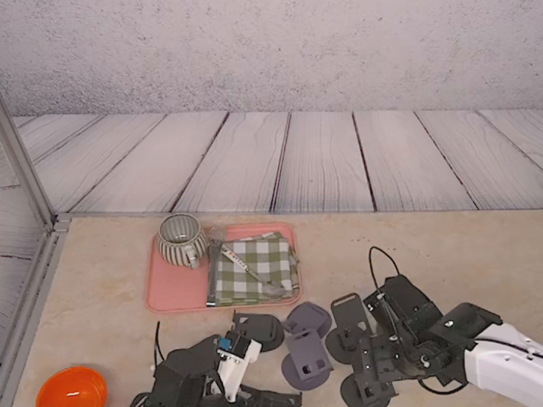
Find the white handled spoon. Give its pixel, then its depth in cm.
(276, 289), 107.8 cm
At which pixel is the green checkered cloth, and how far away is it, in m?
(271, 257), 1.144 m
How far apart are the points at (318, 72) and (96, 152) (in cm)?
48.9
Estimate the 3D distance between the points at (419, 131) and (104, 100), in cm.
61.8
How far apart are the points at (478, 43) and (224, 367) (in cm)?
71.3
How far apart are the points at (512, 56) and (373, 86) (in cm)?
24.9
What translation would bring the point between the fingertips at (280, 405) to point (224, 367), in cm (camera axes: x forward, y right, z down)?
-6.4, -7.9, -6.9
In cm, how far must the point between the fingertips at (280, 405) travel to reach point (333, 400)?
14.8
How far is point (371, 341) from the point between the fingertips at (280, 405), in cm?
17.4
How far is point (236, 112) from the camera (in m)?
1.08
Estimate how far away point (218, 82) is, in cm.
104.0
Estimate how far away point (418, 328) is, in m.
0.66
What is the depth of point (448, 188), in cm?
122.5
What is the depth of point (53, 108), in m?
1.07
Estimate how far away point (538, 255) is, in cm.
117.9
